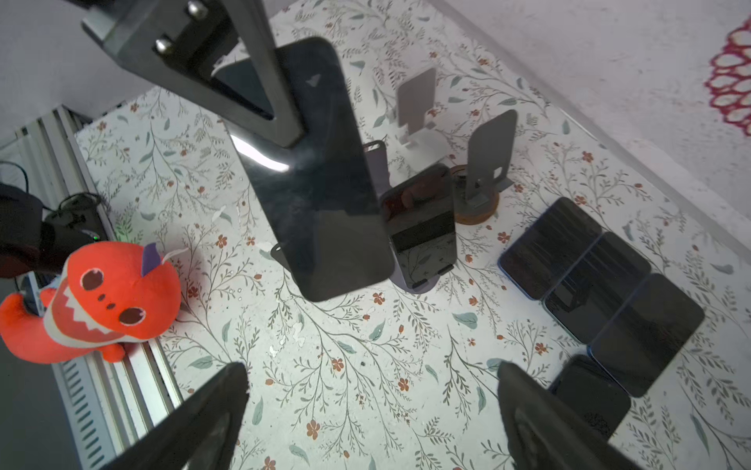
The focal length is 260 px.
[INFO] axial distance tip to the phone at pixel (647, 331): 17.6 centimetres
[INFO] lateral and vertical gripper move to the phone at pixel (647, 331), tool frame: right by 35.2 centimetres, down by 17.3 centimetres
